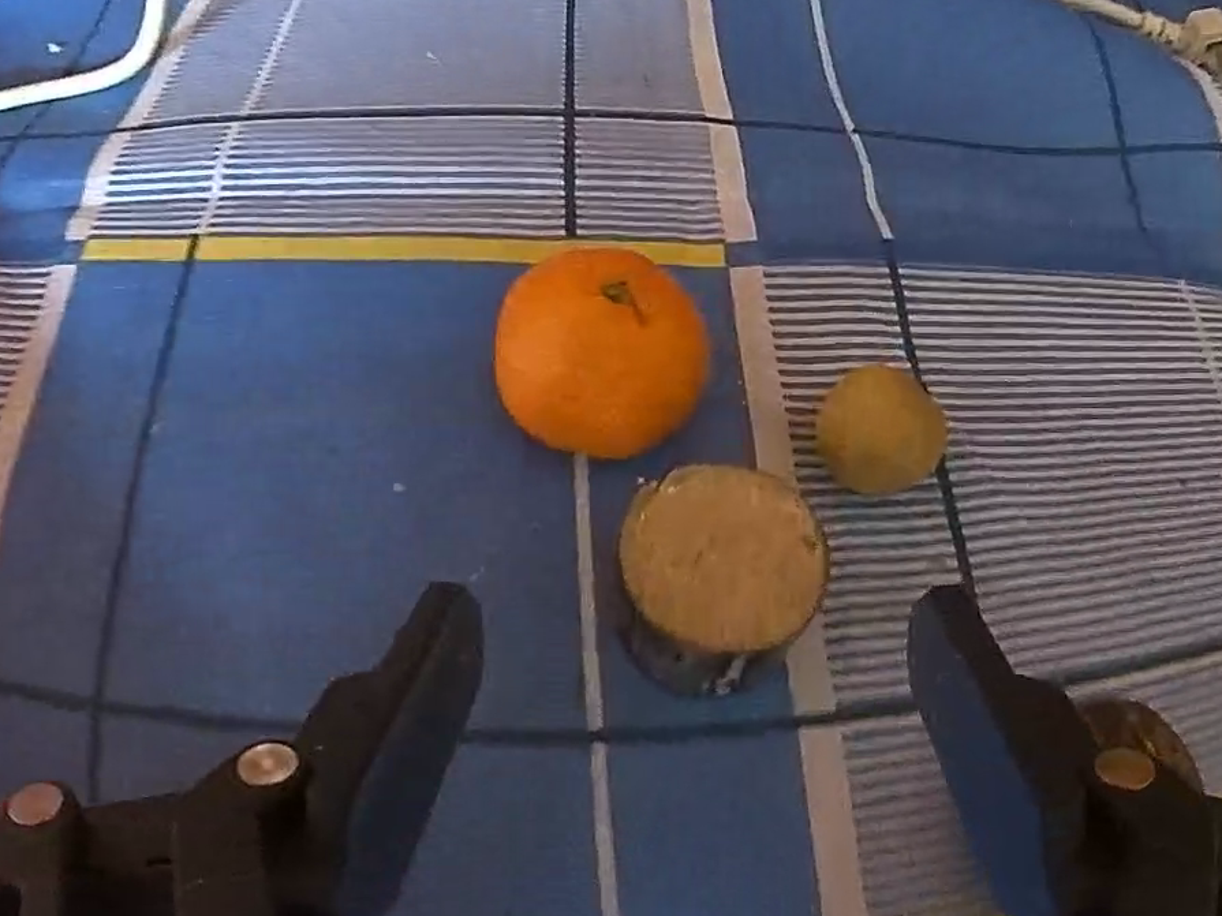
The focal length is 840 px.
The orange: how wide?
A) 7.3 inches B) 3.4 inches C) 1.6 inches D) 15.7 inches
C
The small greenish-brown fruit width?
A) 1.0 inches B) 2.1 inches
A
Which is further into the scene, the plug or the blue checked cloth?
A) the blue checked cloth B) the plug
B
